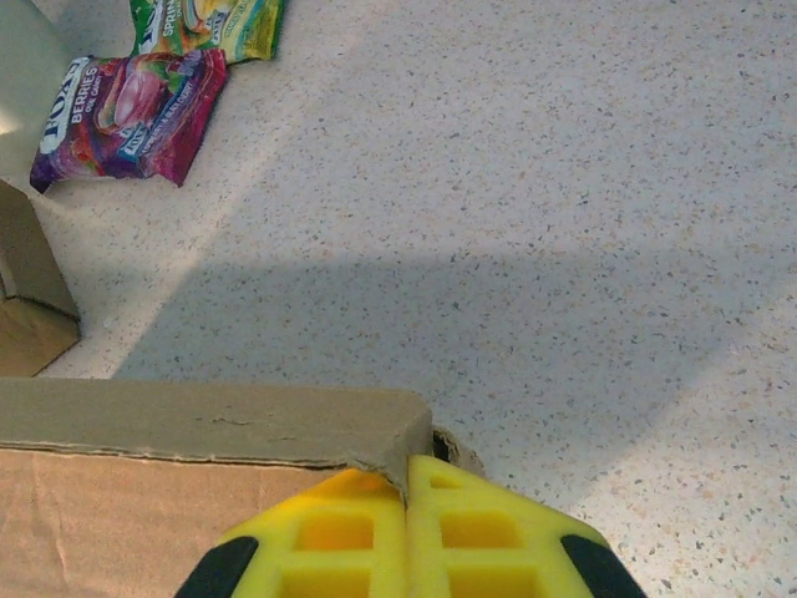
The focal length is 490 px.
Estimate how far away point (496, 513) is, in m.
0.071
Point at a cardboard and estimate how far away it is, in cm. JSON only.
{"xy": [40, 329], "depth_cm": 33.1}
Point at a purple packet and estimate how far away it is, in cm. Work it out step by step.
Location: (128, 117)
Endpoints: (46, 124), (208, 117)
Span in pixels = sqrt((208 - 46)^2 + (124 - 117)^2) = 162 px
Real span: about 13.5 cm
Distance = focal length * real span / span in pixels = 490 * 13.5 / 162 = 40.8 cm
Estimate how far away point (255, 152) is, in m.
0.382
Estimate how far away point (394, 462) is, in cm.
8.1
